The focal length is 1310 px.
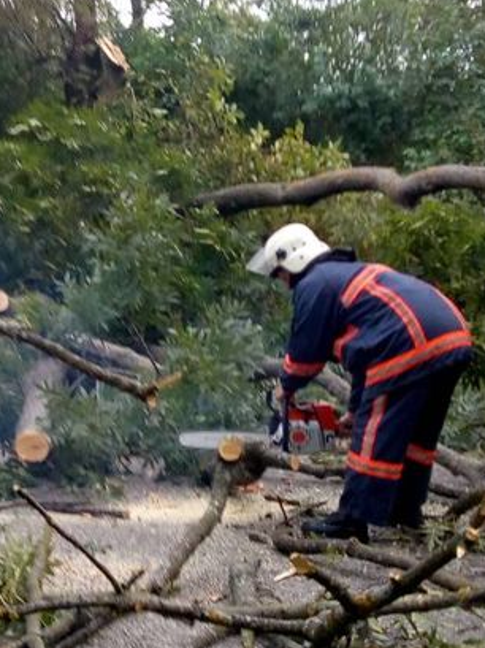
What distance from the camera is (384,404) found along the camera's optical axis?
15.7 feet

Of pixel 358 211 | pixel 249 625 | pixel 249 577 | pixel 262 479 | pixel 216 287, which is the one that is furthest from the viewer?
pixel 358 211

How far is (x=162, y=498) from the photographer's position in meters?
5.88

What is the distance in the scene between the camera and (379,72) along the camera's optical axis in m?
13.0

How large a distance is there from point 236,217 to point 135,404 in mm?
2852

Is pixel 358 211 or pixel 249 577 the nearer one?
pixel 249 577

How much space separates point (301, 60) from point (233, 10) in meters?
0.84

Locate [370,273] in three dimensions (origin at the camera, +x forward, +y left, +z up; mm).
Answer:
(4918, -472, 188)

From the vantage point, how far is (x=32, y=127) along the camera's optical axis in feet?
24.8

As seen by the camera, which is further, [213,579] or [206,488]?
[206,488]

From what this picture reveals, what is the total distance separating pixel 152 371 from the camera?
20.2ft

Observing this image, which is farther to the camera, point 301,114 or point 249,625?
point 301,114

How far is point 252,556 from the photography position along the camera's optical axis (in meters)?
4.63

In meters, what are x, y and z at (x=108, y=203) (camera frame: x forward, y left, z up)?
(7.33, 0.75, 0.67)

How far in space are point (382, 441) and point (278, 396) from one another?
23.4 inches

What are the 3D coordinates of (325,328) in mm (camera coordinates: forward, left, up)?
(4951, -311, -18)

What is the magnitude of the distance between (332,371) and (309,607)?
366 cm

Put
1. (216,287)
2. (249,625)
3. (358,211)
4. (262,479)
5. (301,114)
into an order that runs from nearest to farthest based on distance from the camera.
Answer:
(249,625), (262,479), (216,287), (358,211), (301,114)

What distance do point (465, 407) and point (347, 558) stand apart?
2.31 m

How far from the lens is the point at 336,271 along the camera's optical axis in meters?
4.97

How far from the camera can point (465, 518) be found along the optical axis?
5.03 meters

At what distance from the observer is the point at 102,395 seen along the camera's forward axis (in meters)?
5.89

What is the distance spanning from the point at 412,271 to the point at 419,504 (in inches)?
52.9
